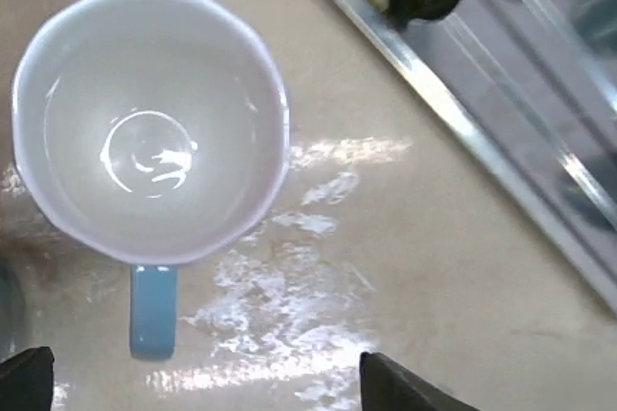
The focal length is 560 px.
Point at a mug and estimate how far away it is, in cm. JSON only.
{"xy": [151, 115], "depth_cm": 26.9}
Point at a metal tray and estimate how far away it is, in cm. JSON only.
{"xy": [538, 108], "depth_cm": 30.2}
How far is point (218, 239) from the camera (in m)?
0.173
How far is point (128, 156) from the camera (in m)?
0.270
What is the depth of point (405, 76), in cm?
27.9
